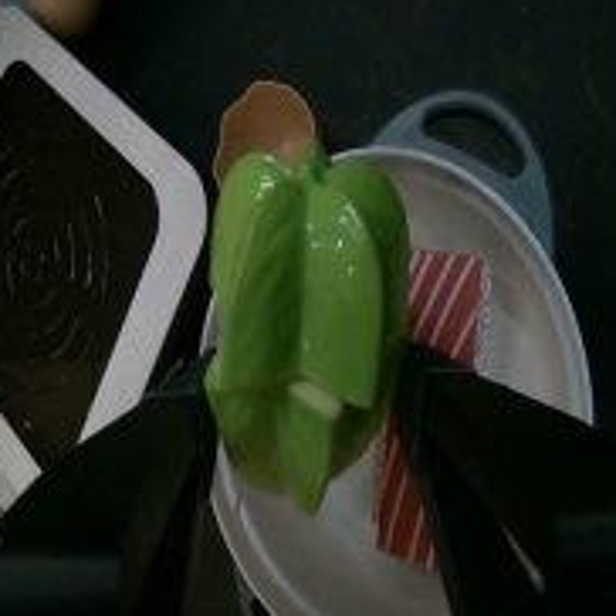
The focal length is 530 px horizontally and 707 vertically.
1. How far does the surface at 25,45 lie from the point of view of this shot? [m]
Approximately 0.241 metres
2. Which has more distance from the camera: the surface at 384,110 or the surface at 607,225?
The surface at 384,110
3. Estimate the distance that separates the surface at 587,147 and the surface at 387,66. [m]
Approximately 0.071 metres
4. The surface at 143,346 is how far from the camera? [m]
Approximately 0.210 metres
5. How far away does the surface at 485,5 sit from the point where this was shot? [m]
Approximately 0.186 metres
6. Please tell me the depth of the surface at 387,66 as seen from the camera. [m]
Approximately 0.198 metres
